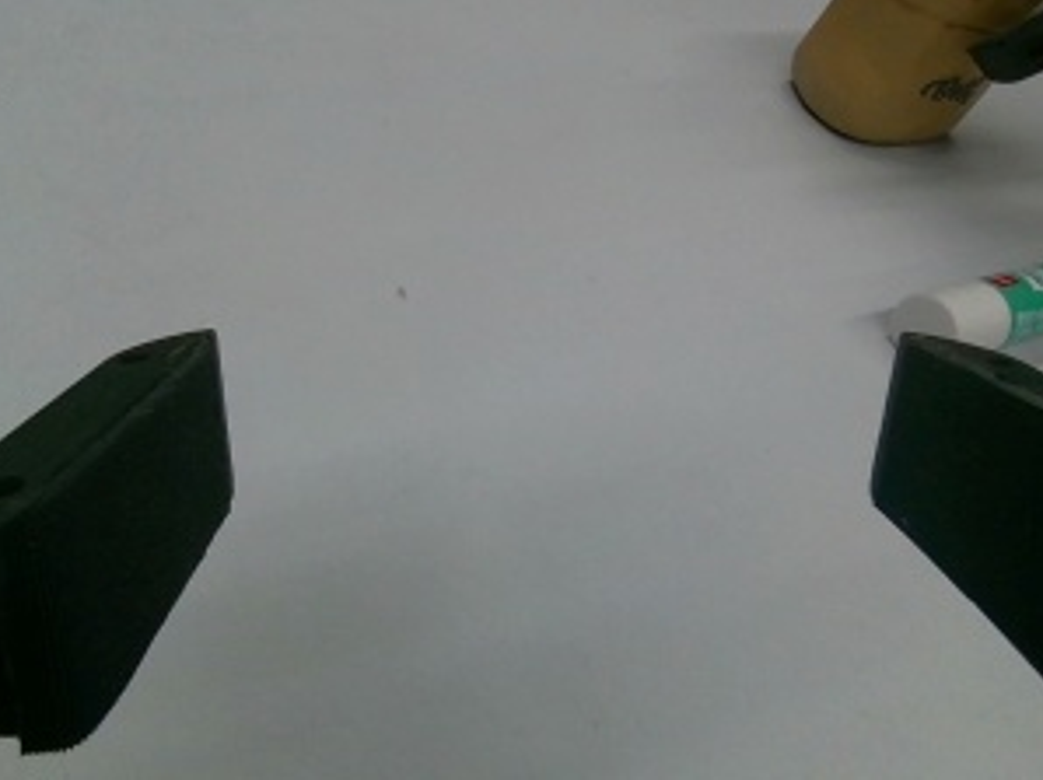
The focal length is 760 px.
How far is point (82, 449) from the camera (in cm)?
6.7
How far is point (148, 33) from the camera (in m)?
0.305
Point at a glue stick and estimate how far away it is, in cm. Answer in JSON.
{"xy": [992, 313], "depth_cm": 24.8}
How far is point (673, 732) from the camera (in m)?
0.171
